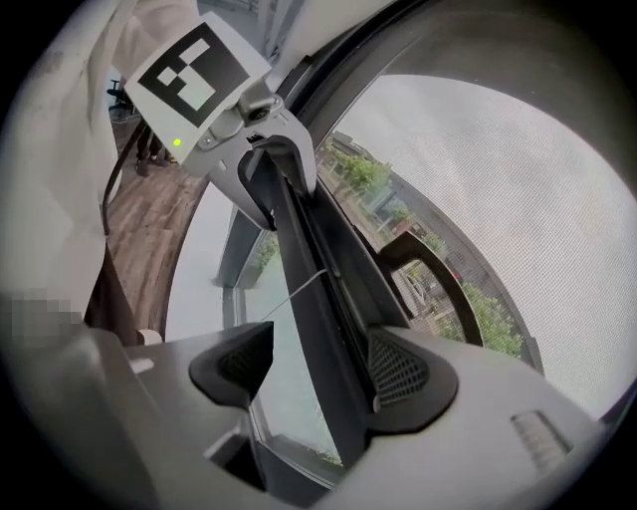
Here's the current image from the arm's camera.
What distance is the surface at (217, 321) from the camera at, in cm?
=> 74.4 centimetres
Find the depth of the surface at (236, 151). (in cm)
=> 9.8 centimetres
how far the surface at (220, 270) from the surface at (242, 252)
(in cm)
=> 24.9 centimetres
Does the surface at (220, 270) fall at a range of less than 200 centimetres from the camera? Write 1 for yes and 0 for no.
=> 1
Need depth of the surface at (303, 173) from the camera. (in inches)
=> 5.9 inches
